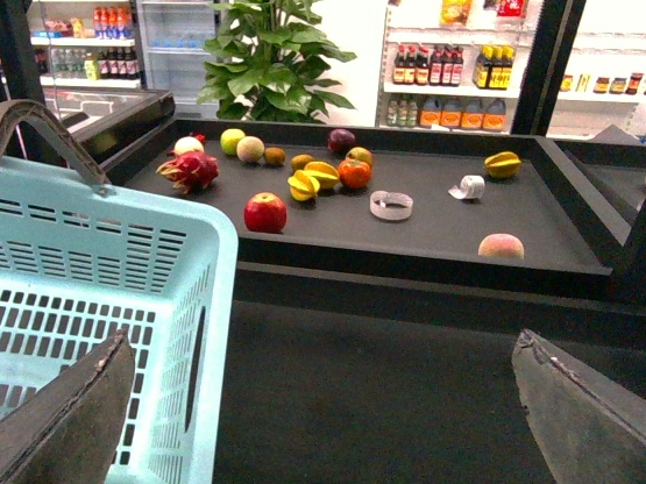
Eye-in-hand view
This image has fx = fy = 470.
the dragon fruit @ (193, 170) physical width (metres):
0.110
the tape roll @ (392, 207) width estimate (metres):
0.096
